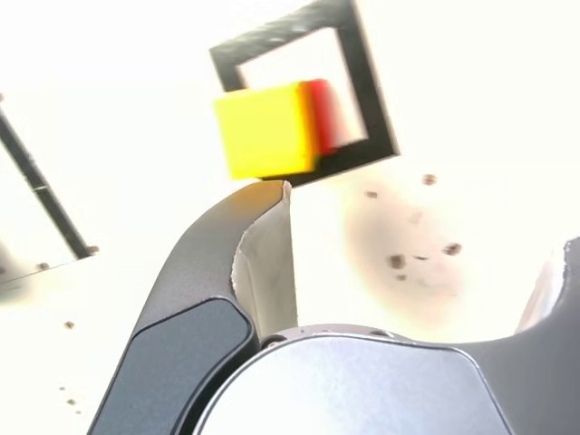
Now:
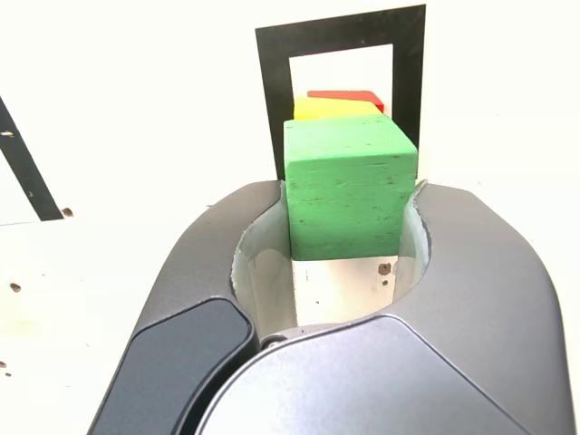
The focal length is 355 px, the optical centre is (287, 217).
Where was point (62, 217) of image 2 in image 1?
[91, 254]
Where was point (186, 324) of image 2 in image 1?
on the gripper
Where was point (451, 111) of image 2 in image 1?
[412, 75]
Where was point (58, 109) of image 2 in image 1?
[73, 158]
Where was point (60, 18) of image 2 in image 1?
[62, 84]
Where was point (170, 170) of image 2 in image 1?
[167, 194]
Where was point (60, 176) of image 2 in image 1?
[84, 216]
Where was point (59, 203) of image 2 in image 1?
[87, 241]
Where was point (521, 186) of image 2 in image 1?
[523, 137]
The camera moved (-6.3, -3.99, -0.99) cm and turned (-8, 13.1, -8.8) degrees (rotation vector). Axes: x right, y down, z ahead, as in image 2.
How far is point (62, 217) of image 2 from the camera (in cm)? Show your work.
In image 1: (91, 254)
Lens distortion: small
Without the rotation = (91, 254) rotated by (8, -13.1, 8.8) degrees = (-33, 164)
Shift in x = -33 − 62 = -95 px
Pixels from centre = -33 − 287 = -320 px
Depth = (focal length × move right − pixels from centre × move ahead) ÷ shift = (355 × (-6.3) − (-320) × (-0.99)) ÷ (-95) = (-2236.5 − 316.8) ÷ (-95) = -2553.3 ÷ (-95) = 26.9 cm
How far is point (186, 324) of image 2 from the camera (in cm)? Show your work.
In image 1: it moves with the camera, so can't triangulate
Depth by eye ≈ 6.9 cm
